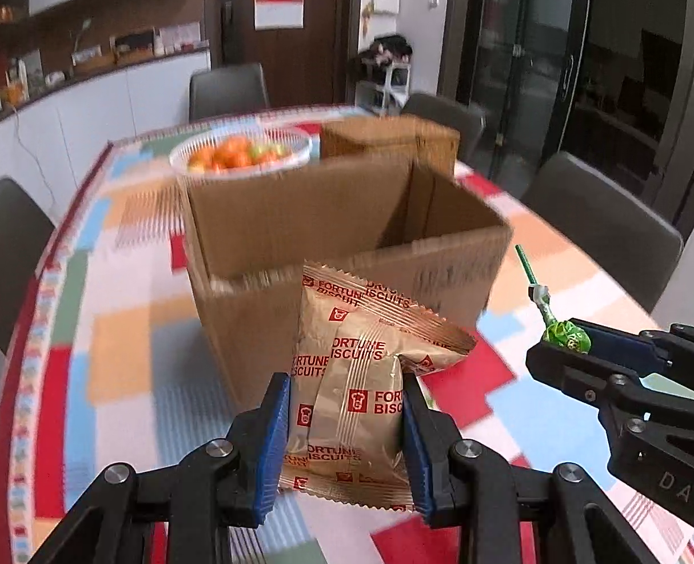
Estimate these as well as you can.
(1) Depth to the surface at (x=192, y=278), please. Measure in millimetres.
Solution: Roughly 187 mm.
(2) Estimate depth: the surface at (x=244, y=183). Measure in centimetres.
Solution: Estimated at 29.0 cm.
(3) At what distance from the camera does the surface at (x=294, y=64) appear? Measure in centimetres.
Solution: Approximately 210.5 cm.
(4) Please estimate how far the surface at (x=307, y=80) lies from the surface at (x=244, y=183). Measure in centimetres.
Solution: approx 236.6 cm
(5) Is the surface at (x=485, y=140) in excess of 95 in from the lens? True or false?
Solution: False
